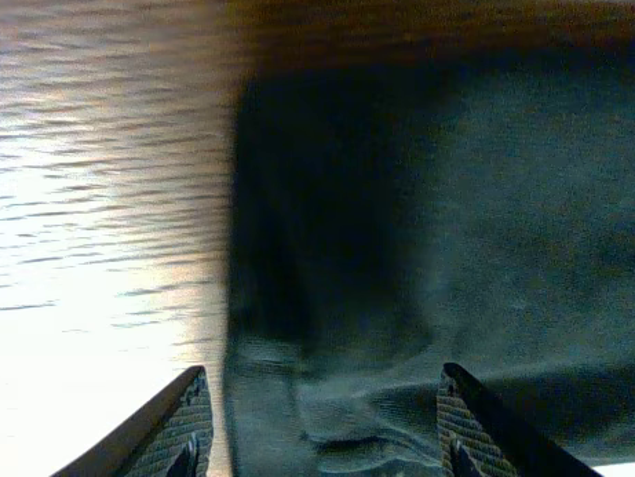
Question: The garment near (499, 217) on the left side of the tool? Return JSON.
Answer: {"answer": false}

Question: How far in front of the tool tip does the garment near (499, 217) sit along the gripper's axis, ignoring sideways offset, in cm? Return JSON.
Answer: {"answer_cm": 0.6}

